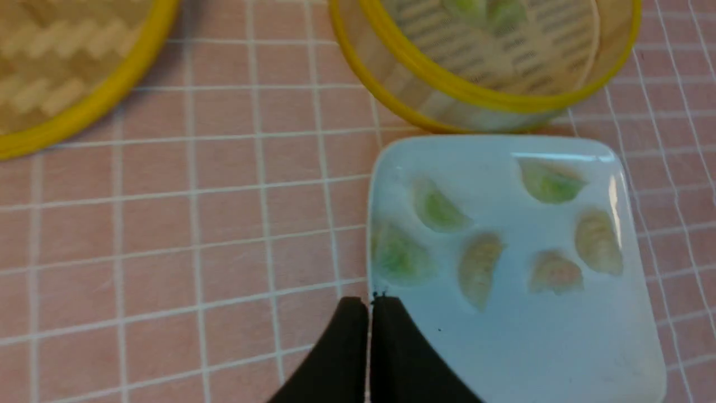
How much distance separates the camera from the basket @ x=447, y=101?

approx. 0.371 meters

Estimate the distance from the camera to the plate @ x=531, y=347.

approx. 0.396 meters

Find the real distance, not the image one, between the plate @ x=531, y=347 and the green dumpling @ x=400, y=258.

approx. 0.134 meters

